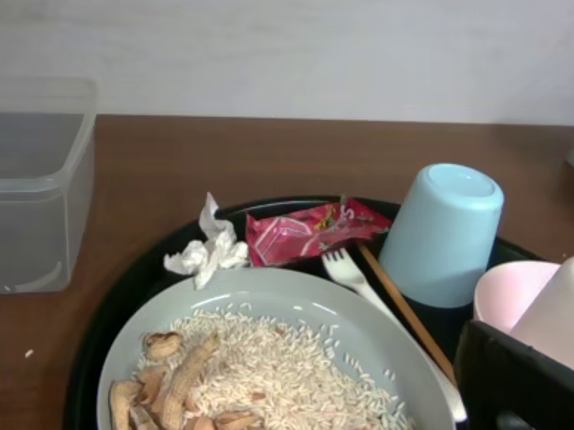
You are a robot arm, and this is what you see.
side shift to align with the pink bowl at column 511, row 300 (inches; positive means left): -7.2
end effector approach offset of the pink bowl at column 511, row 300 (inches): 6.7
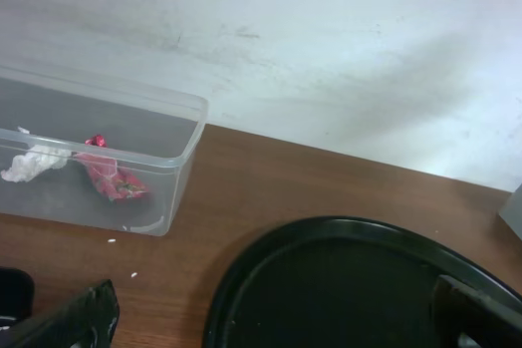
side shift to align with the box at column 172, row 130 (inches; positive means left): 5.6
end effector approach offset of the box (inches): 14.1
